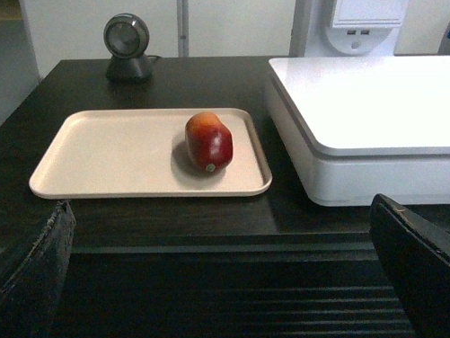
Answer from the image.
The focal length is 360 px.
The fingertips would draw even with the beige tray located at (x=103, y=153) after a forward move of 35cm.
The lateral shift required before the jaws line up with the beige tray located at (x=103, y=153) is 13cm to the left.
